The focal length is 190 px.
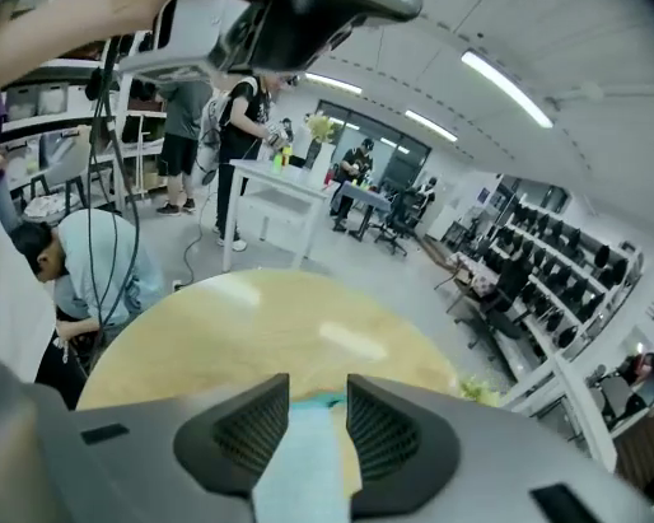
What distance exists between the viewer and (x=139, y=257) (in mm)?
667

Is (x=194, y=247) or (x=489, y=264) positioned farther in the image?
(x=489, y=264)

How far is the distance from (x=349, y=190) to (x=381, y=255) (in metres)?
1.134

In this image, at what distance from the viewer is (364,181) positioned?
2.858 meters

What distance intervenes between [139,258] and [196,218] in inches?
54.67

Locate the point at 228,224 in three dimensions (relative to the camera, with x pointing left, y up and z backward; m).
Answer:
(0.638, 0.250, -1.157)

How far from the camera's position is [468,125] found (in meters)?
2.875

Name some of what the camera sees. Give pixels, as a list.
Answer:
- pouch (303, 491)

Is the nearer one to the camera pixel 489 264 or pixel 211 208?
pixel 211 208

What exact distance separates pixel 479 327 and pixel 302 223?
2797 mm

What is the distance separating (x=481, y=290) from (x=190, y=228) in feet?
10.980

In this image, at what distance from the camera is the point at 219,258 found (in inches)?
57.52

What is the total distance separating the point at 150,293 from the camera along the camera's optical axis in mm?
691

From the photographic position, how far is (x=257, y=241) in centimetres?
191.1

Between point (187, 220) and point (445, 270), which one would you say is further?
point (445, 270)

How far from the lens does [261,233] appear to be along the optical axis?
77.74 inches

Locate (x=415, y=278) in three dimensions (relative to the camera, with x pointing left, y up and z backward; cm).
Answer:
(-135.8, -23.8, -280.5)

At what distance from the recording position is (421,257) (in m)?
3.857
